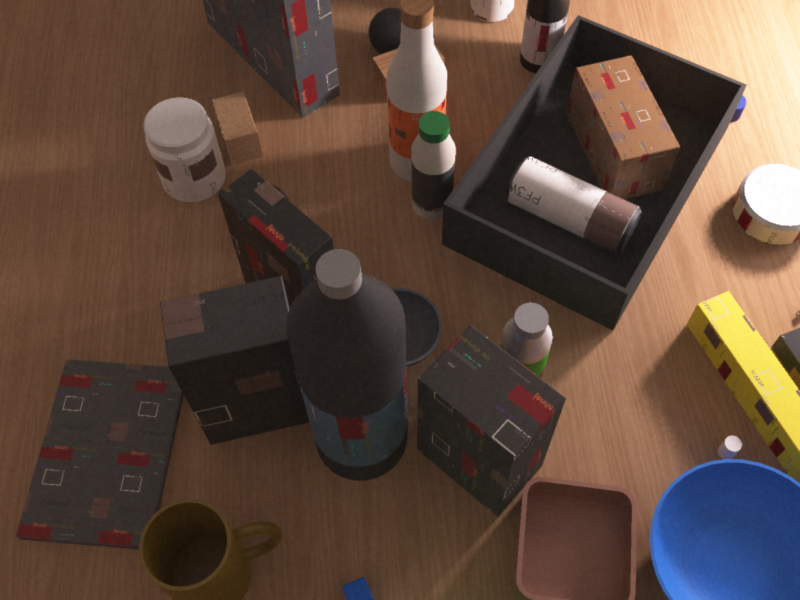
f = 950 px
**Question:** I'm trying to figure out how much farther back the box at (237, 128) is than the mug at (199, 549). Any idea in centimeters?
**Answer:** 18.2 centimetres.

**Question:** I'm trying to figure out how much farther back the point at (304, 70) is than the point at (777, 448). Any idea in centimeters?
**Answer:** 15.5 centimetres.

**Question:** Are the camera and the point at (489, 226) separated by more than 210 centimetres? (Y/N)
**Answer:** N.

